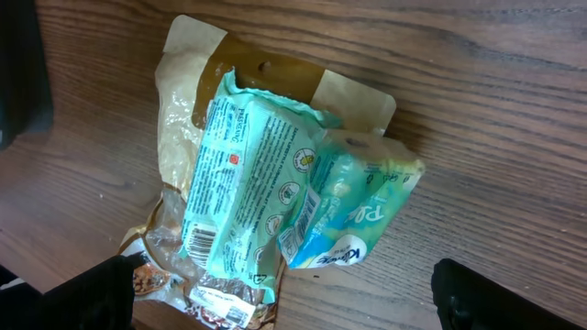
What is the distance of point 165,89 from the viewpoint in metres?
0.194

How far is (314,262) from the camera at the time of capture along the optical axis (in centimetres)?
15.5

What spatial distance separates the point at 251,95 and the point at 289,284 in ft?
0.482

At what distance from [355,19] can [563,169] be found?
0.401 ft

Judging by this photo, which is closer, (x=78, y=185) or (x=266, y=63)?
(x=266, y=63)

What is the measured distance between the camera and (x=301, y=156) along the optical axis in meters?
0.153

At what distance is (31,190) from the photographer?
0.368m

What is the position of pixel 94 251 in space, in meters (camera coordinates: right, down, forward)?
(-0.230, 0.103, 0.345)

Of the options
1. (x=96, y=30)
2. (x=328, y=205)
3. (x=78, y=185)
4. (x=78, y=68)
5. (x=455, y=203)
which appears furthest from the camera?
(x=78, y=185)

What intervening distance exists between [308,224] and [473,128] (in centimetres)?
9.4

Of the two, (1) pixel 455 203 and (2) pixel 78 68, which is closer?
(1) pixel 455 203

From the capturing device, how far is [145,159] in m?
0.257

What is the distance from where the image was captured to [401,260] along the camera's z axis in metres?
0.183

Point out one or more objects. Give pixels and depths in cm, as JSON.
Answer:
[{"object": "crinkly teal plastic packets", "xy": [267, 184], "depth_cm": 15.9}]

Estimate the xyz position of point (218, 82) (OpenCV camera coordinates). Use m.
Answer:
(-0.043, -0.048, 0.178)

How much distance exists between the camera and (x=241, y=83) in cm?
17.2

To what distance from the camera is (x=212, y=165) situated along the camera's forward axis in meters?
0.171

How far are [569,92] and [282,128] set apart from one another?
128 mm
